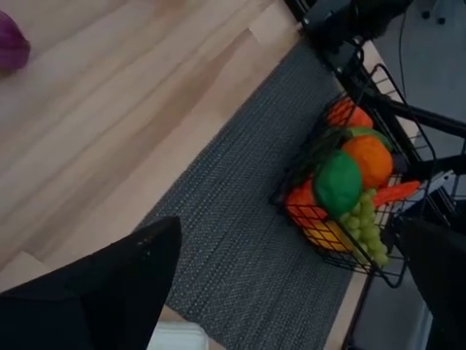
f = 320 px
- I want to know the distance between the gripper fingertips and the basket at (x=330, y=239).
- Approx. 0.381 m.
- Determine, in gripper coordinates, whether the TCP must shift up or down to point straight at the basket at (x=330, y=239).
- Down.
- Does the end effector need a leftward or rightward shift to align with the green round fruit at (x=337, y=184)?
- Right.
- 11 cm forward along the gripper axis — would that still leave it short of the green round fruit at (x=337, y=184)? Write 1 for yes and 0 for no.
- 1
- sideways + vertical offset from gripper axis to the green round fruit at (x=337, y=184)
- 0.076 m to the right and 0.084 m down.
